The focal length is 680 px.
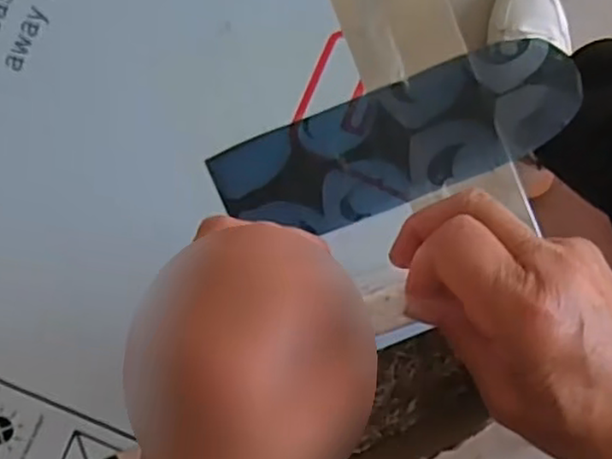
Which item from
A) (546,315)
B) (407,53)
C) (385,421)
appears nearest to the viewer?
(546,315)

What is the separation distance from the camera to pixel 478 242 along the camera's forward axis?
0.773 ft

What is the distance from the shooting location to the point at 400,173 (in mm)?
354

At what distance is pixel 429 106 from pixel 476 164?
3.9cm

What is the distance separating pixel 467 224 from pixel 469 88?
0.443ft

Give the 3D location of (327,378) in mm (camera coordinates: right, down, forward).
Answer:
(9, 54, 250)

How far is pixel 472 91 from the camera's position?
13.88 inches

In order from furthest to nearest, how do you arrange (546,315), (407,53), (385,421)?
(385,421) → (407,53) → (546,315)

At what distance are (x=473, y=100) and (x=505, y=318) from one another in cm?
16.5

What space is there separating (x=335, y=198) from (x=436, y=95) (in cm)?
7.6

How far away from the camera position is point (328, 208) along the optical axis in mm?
358

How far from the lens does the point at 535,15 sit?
744 mm

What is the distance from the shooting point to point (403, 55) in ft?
1.173

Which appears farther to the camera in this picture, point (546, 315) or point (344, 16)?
point (344, 16)

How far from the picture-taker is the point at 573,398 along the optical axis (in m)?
0.220

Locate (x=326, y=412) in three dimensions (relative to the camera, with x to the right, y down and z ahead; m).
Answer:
(0.008, 0.067, 0.249)

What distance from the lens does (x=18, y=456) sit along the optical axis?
0.368 metres

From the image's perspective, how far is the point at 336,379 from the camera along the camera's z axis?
253 mm

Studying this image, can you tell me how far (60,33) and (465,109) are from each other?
216mm

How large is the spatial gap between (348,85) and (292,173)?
54 mm

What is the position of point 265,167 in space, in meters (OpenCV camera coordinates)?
(-0.019, -0.031, 0.361)

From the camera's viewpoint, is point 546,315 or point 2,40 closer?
point 546,315

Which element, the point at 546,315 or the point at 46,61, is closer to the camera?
the point at 546,315
